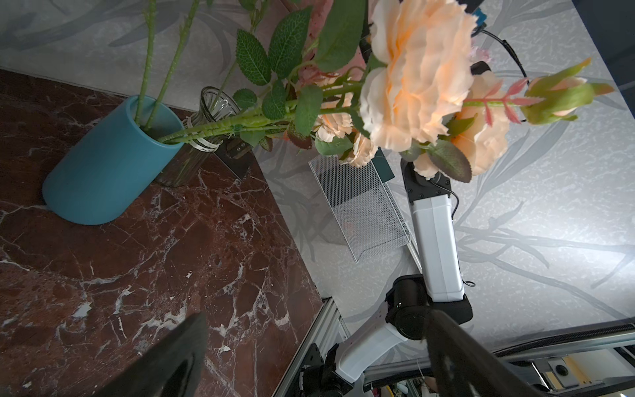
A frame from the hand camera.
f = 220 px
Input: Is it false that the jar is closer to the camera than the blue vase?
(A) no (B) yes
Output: B
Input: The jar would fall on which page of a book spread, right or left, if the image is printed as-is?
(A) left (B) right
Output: A
